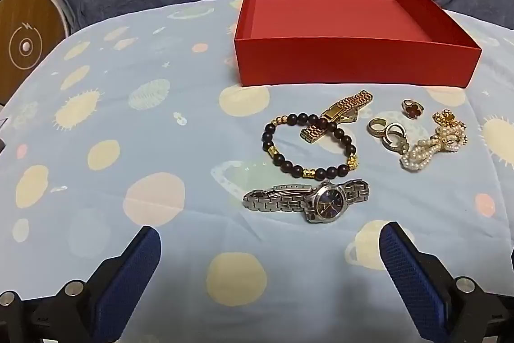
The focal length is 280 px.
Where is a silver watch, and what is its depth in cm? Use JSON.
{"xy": [324, 203], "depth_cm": 16.3}
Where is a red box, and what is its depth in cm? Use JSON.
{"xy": [306, 24], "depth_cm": 32.8}
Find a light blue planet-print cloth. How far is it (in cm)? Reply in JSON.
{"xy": [266, 322], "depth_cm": 13.0}
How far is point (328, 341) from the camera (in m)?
0.12
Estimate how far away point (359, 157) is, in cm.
19.6
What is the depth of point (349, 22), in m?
0.33
